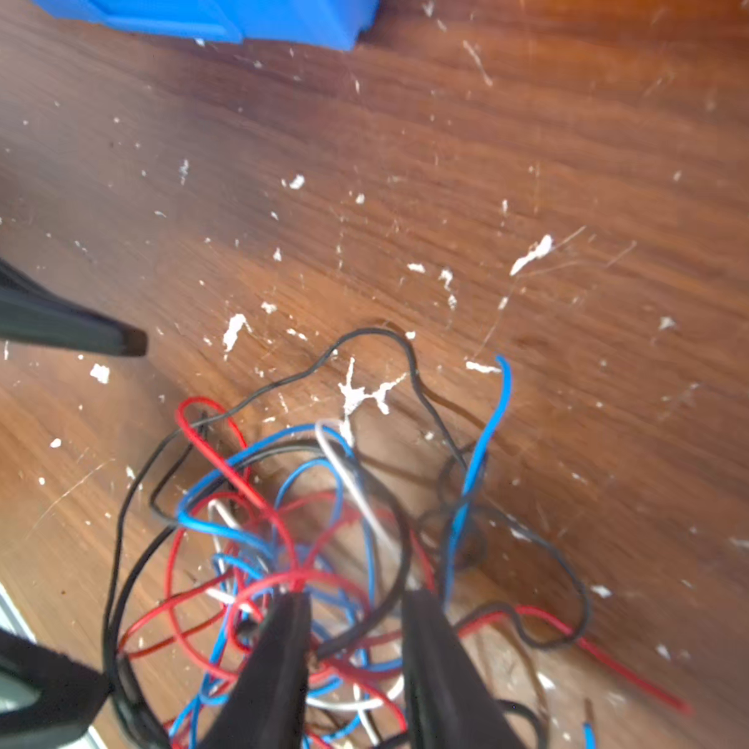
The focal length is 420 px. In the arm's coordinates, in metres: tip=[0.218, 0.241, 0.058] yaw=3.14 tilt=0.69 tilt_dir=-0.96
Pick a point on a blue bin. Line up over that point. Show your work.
Blue bin: pixel (332, 32)
Where the gripper would land: (391, 563)
Error right in the picture ~ -0.009 m
Error up in the picture ~ 0.146 m
Picture right, in the arm's axes = (cos(yaw), sin(yaw)) = (cos(3.14), sin(3.14)) = (-1.000, 0.002)
Picture up, in the arm's axes = (-sin(yaw), cos(yaw)) = (-0.002, -1.000)
Move = error right * picture right + error up * picture up = -0.009 * (-1.000, 0.002) + 0.146 * (-0.002, -1.000) = (0.009, -0.146) m
Target = tip + move = (0.218, 0.241) + (0.009, -0.146) = (0.227, 0.095) m
Length of the move = sqrt(0.009**2 + (-0.146)**2) = 0.146 m
Lined up already (within 0.02 m)? 0.146 >= 0.02, so no
